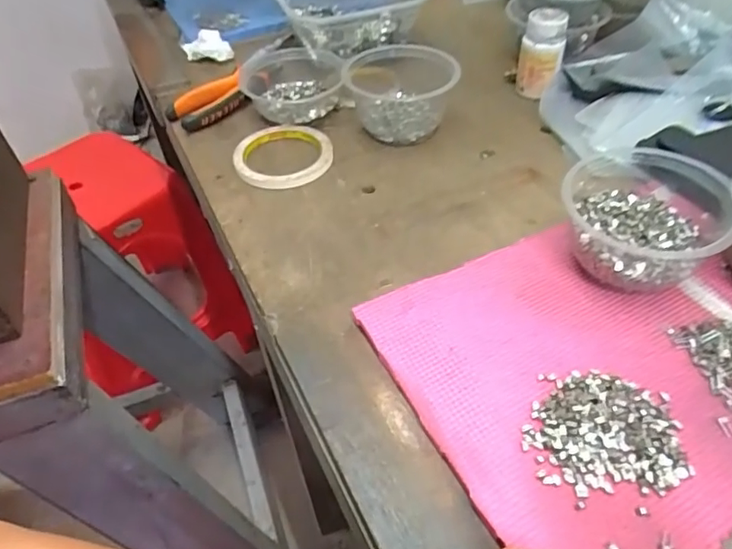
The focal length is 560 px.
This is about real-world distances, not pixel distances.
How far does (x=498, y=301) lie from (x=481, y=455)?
4.77 inches

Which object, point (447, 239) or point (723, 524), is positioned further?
point (447, 239)

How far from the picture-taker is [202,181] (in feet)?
1.789

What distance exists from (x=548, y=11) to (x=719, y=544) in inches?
19.51

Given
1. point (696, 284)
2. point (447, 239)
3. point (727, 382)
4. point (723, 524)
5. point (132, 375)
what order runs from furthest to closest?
point (132, 375) → point (447, 239) → point (696, 284) → point (727, 382) → point (723, 524)

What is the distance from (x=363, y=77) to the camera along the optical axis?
0.611 meters

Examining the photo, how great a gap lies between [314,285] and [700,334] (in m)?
0.278

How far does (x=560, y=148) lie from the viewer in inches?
21.68

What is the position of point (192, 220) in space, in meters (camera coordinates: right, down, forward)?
(-0.303, -0.095, 0.975)

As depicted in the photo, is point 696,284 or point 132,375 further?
point 132,375

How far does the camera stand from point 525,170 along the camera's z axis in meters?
0.529

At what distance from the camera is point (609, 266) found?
0.390 metres

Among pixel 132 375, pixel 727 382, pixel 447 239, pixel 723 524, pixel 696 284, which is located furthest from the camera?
pixel 132 375

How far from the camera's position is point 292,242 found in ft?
1.537

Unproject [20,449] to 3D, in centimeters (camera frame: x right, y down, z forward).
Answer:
(-30.4, 15.3, 48.9)

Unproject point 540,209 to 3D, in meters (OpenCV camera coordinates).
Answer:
(0.155, -0.058, 0.495)

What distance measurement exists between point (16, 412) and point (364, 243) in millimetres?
320

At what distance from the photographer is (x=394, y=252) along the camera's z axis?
469 millimetres

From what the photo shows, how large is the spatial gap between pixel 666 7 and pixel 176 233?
794 millimetres

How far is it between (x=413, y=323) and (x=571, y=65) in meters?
0.406

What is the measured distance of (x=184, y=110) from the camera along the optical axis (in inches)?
24.13

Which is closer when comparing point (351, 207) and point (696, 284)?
point (696, 284)

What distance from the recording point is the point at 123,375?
100.7cm
